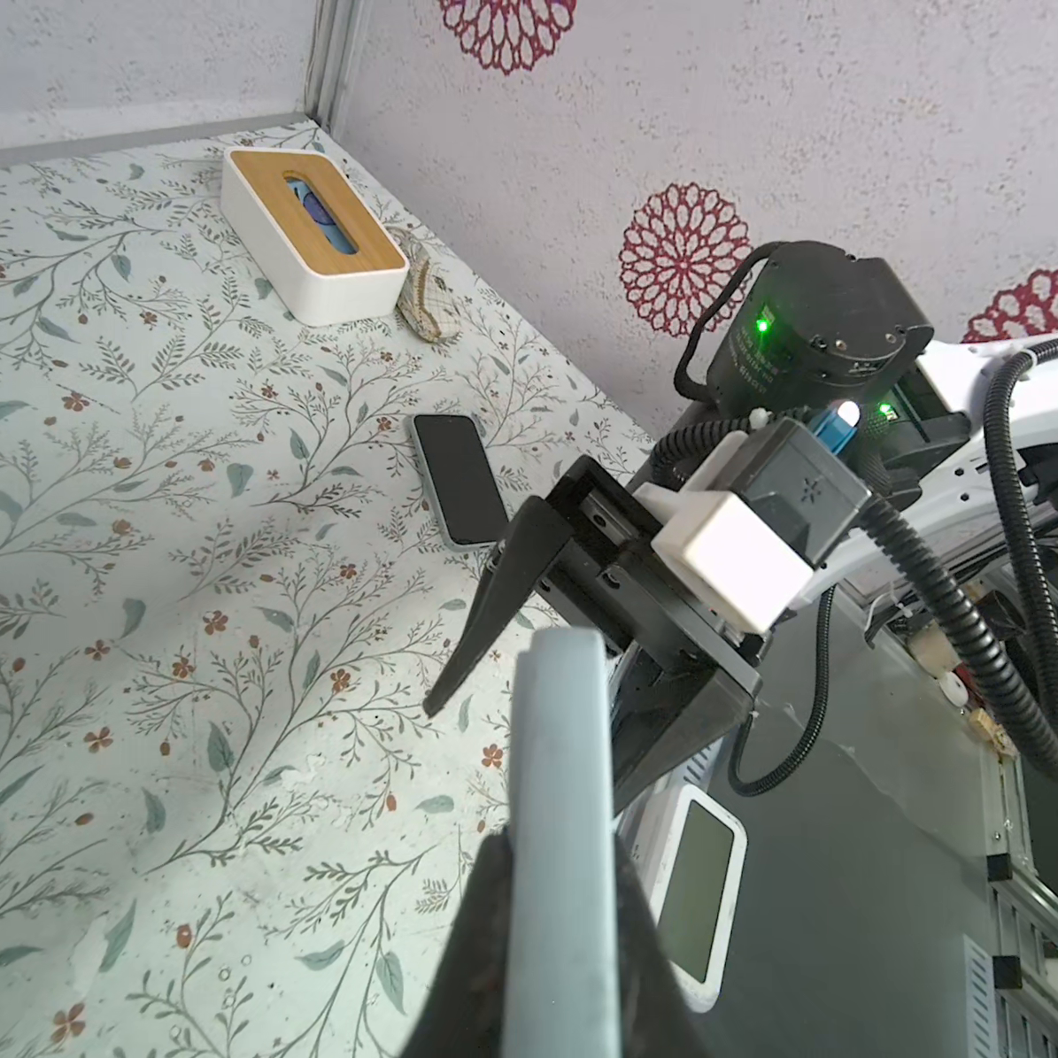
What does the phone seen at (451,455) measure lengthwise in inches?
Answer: Roughly 5.7 inches.
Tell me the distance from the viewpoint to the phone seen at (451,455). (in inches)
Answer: About 23.9 inches from the camera.
